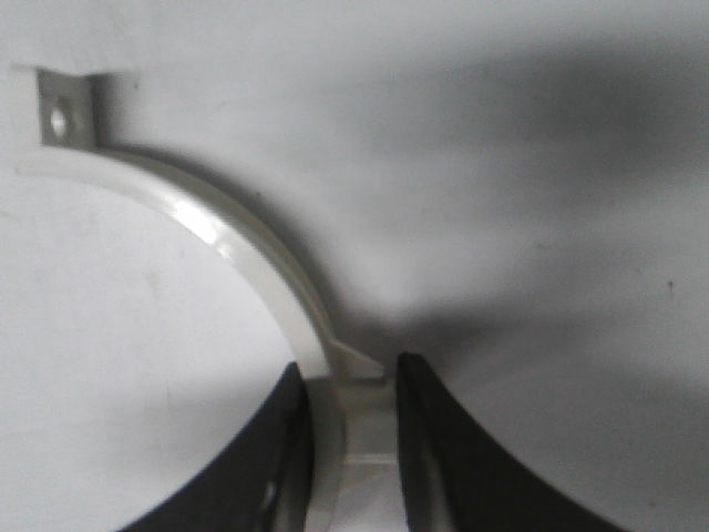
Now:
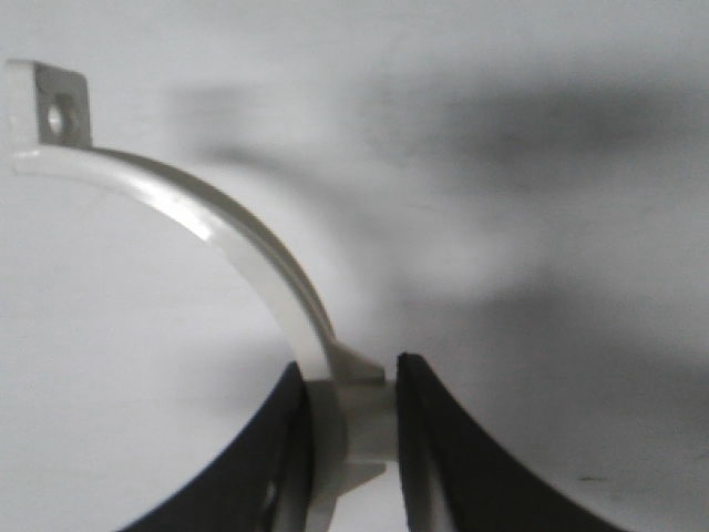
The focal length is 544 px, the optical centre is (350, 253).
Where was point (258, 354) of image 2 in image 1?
out of view
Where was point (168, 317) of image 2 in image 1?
out of view
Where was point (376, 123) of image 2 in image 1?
out of view
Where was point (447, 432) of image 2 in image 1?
on the gripper
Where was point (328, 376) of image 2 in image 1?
moved
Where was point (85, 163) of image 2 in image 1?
moved
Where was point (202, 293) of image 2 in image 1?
out of view
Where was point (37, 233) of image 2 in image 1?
out of view
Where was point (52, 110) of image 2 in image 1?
moved
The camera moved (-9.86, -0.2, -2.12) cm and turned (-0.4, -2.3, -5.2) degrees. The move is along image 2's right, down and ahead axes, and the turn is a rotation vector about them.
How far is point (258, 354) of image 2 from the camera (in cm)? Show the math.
Match in image 1: out of view, so can't triangulate
Depth ≈ 16.7 cm
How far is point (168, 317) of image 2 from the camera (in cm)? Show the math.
Match in image 1: out of view, so can't triangulate
Depth ≈ 16.8 cm
